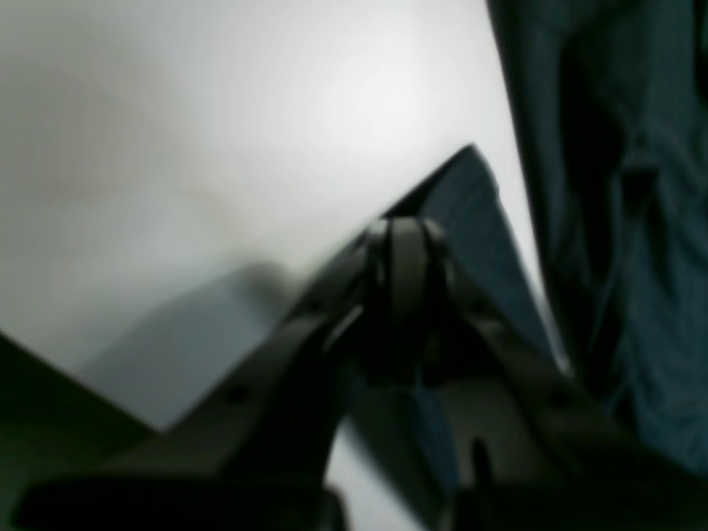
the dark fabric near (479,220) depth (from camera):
0.162m
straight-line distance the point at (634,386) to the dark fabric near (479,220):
0.182m
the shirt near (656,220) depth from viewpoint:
0.243m
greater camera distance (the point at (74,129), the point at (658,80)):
the point at (658,80)
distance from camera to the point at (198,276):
0.124m
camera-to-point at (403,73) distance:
0.149m
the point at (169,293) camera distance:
0.121m
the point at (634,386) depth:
0.242m
